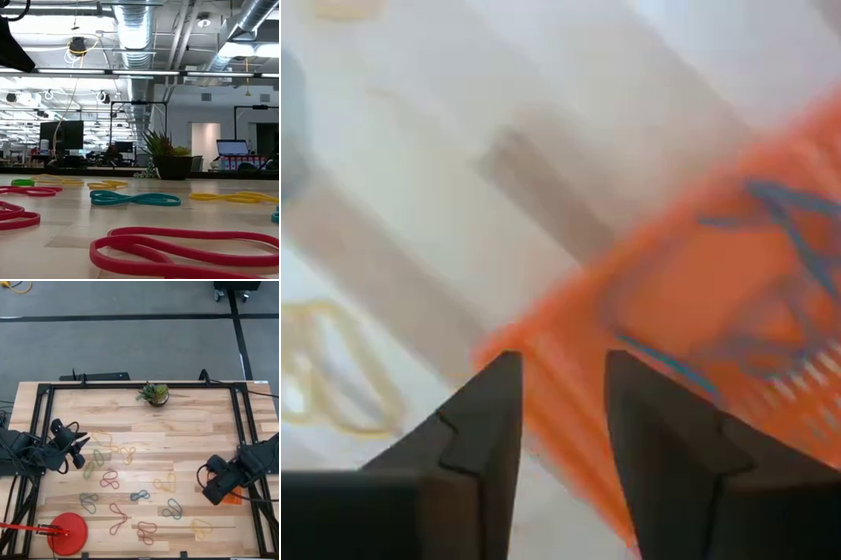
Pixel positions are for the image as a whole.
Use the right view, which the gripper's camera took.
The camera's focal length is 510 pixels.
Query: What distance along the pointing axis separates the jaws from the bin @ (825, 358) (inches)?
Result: roughly 3.9 inches
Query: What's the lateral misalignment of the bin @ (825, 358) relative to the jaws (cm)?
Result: right: 12.4 centimeters
